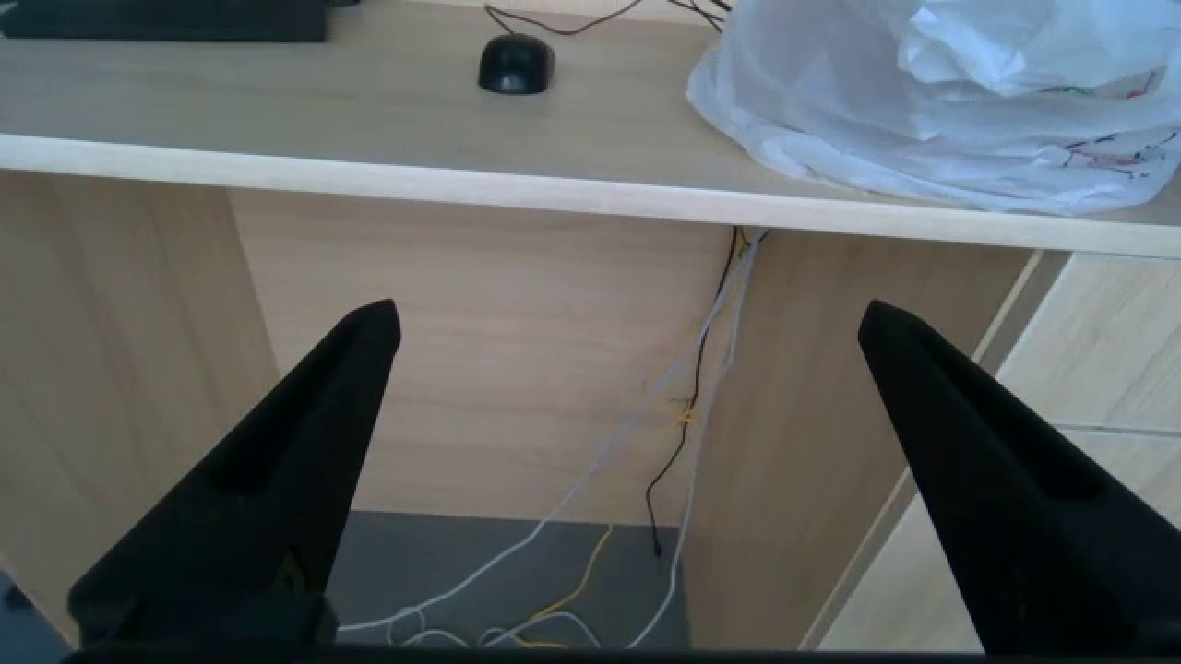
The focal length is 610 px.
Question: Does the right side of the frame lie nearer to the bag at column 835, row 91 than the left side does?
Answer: Yes.

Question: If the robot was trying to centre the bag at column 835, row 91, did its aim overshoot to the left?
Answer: Yes.

